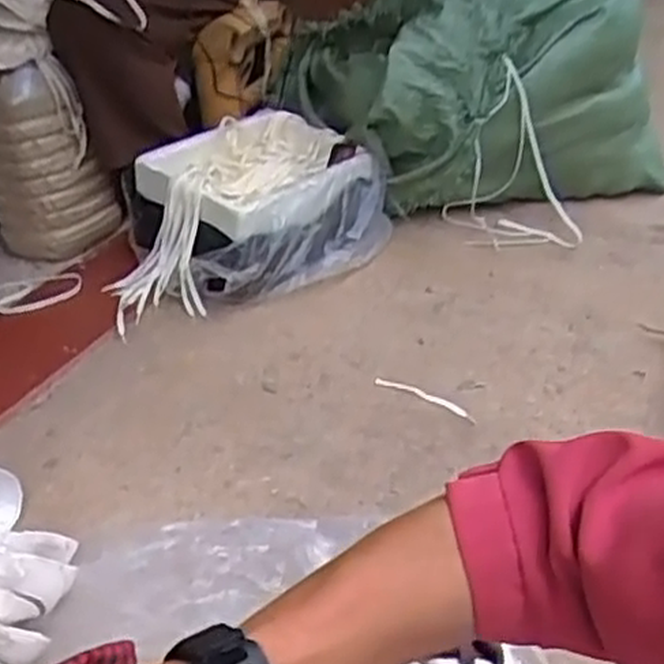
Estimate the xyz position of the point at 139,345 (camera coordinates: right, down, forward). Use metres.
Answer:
(-0.285, 0.021, 1.334)

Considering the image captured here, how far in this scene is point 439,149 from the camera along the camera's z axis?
5.120ft

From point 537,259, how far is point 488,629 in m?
1.26

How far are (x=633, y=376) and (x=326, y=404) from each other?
0.45 m

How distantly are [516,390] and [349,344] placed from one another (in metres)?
0.26

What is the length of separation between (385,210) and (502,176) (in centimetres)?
24.4

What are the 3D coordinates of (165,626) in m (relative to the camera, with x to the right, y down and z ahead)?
(-0.175, 0.309, 0.930)

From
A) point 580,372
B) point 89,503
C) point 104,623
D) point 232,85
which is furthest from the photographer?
point 232,85

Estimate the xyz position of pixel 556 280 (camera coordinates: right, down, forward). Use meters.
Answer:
(0.391, -0.090, 1.552)

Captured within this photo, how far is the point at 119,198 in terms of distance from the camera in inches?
60.69

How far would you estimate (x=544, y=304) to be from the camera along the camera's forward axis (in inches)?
58.17

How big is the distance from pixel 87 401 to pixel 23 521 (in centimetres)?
21.6

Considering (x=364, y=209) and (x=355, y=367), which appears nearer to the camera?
(x=355, y=367)

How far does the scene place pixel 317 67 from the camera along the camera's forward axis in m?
1.68

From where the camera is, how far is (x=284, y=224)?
4.658 ft

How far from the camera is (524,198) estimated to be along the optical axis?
5.669ft

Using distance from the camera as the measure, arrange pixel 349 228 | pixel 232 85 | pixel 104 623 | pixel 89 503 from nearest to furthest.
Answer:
pixel 104 623 → pixel 89 503 → pixel 349 228 → pixel 232 85

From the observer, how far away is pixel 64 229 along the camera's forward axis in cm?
154.2

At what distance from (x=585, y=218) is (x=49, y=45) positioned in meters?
0.99

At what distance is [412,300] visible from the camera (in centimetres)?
147.4

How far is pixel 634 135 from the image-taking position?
69.92 inches

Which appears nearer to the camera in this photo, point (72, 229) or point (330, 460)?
point (330, 460)

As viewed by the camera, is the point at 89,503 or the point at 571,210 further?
the point at 571,210
